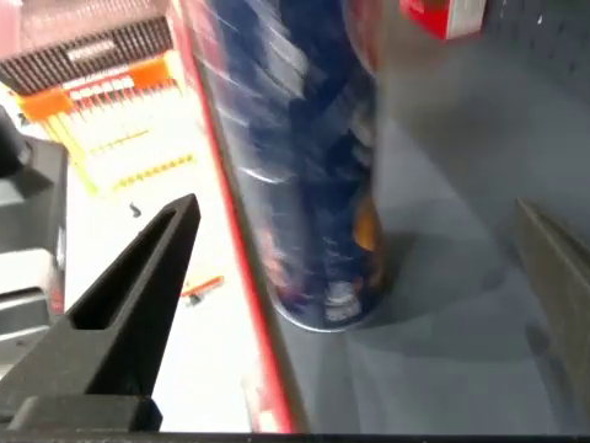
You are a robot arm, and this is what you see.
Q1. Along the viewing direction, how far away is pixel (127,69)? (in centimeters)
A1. Around 74.6 centimeters.

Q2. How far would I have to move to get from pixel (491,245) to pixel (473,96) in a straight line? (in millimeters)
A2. Close to 165 millimeters.

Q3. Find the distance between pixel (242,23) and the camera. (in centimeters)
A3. 10.9 centimeters from the camera.

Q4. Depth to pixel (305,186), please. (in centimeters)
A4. Depth: 14.7 centimeters.

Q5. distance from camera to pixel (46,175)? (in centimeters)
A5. That's 50.3 centimeters.

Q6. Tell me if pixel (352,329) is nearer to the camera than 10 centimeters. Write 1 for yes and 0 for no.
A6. 0

